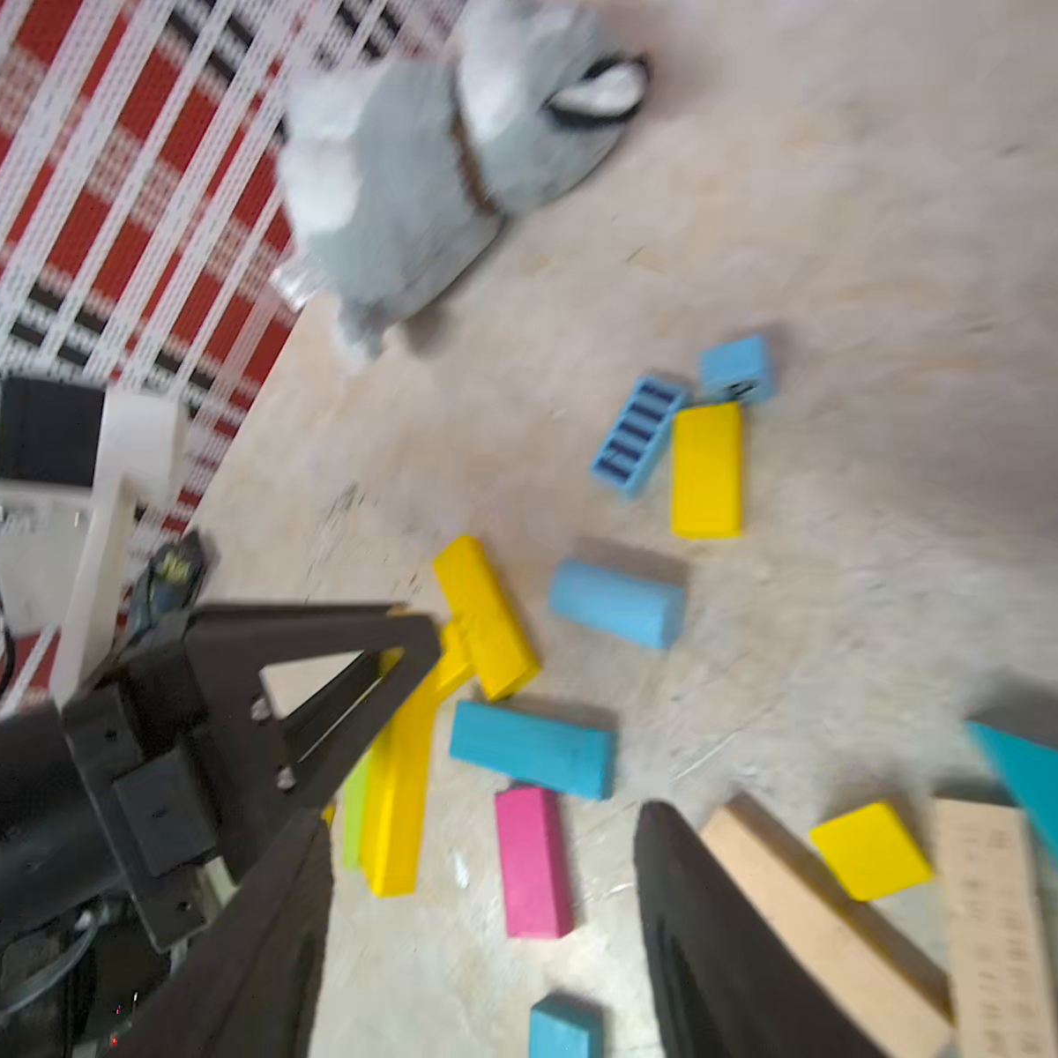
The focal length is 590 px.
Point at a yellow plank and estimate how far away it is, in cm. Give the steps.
Location: (708, 428)
Edge pixels: (706, 538), (708, 406)
Size in the image = √((708 − 706)² + (538 − 406)²) = 132 px
Real size ≈ 6.3 cm
Depth = focal length × real size / size in the image = 590 × 6.3 / 132 = 28.2 cm
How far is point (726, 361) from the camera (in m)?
0.282
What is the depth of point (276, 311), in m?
0.604
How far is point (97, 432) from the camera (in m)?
0.169
